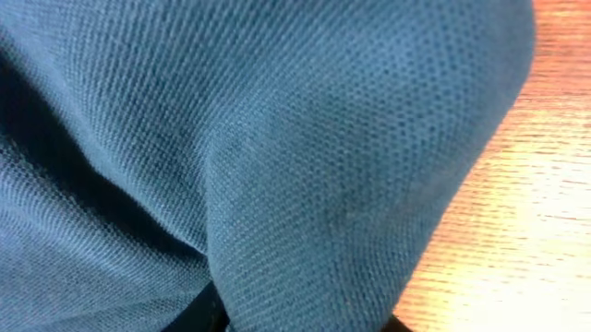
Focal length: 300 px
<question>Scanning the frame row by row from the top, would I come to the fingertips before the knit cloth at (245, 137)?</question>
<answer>no</answer>
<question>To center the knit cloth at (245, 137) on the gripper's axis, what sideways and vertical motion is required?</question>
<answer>1.3 cm to the left, 4.4 cm up</answer>
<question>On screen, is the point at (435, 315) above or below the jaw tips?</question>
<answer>below</answer>
